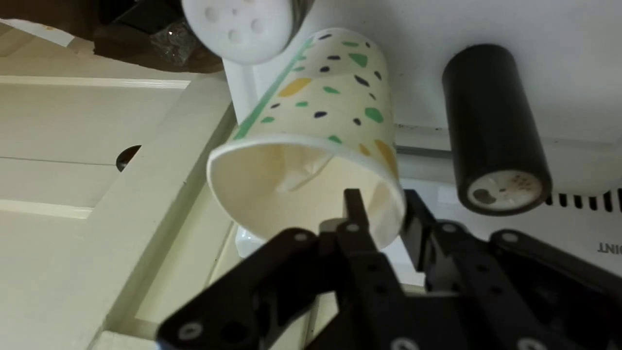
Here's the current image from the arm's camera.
Any idea how far the spot at pixel <390, 117> is from the spot at pixel <533, 224> (millimetres)? Digits only.
178

Measured from the camera, is the spot at pixel <533, 224> farther than the spot at pixel <126, 45>?
no

What distance separates the spot at pixel <498, 189> from the camera (millimetres)? Digits only.
157

What distance separates the spot at pixel <401, 257> from the camera (millimetres)? Digits only.
280

Please report the distance between the lens and the spot at pixel <39, 19>. In millimetres, please. Digits only.
372

Can you tell how far the spot at pixel <390, 117> is from the camera (millimetres)? Digits only.
178

